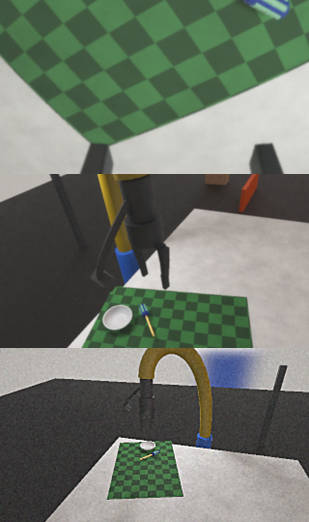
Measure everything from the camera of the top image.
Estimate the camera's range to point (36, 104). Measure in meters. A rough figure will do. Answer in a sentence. The distance between the lens and point (36, 104) is 0.39 m.
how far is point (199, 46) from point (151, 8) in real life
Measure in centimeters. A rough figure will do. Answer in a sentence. The direct distance between point (151, 8) and point (199, 46) works out to 6 cm.
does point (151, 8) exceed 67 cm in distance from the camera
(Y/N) N
